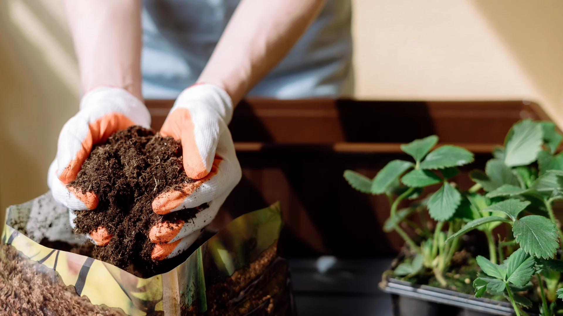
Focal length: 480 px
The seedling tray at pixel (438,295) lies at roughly 50.4 cm from the camera.
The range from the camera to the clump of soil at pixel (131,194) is 44.9 cm.
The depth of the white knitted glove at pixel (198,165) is 46.1 cm.
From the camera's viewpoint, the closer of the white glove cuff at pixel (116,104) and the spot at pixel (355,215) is the white glove cuff at pixel (116,104).
